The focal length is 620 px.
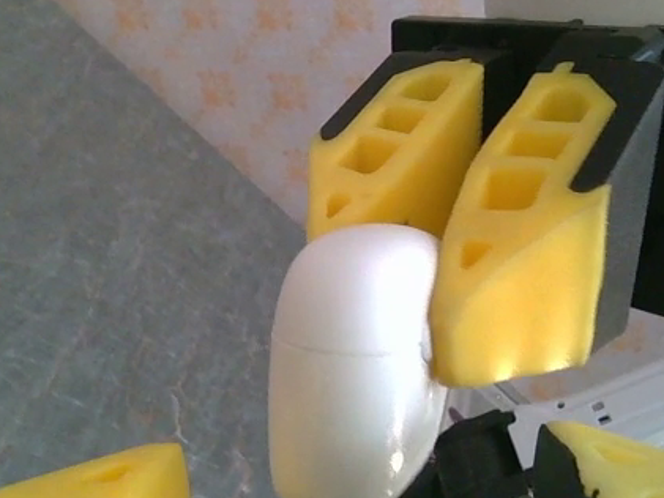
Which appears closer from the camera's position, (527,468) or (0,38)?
(527,468)

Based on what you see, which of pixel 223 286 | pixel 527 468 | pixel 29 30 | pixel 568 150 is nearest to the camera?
pixel 568 150

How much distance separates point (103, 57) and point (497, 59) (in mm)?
675

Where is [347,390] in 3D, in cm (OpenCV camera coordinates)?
(0.2, 2.0, 8.7)

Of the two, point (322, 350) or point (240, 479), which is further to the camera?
point (240, 479)

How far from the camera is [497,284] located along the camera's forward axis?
0.094m

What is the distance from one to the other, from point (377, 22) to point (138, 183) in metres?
0.310

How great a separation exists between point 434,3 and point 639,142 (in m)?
0.592

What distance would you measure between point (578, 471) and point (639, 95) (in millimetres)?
72

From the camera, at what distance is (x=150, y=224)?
1.939 ft

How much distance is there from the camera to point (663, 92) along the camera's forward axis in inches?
4.52

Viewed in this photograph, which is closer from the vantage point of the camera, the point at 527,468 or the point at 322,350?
the point at 322,350

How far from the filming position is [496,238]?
9.9 centimetres

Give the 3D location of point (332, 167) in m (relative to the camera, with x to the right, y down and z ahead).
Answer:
(0.000, -0.016, 0.123)

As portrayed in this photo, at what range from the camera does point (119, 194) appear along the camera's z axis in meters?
0.589

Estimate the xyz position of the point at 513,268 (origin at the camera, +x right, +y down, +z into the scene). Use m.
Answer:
(0.028, 0.003, 0.095)

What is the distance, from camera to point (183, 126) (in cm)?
72.9

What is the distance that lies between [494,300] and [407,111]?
0.053 metres

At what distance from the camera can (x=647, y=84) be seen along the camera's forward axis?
0.374 feet

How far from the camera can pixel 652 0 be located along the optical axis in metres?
0.142

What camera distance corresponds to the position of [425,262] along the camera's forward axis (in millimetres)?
94

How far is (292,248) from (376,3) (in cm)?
28.6

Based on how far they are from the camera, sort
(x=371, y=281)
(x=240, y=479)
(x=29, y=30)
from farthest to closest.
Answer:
(x=29, y=30), (x=240, y=479), (x=371, y=281)
